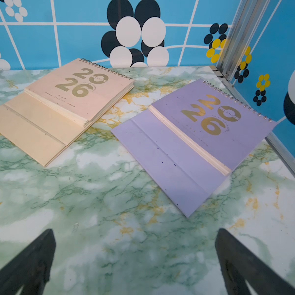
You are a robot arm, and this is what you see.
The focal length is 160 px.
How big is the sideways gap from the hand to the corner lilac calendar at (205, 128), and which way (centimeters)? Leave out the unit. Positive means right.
11.2
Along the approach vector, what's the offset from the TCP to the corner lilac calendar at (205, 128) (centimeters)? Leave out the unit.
17.4
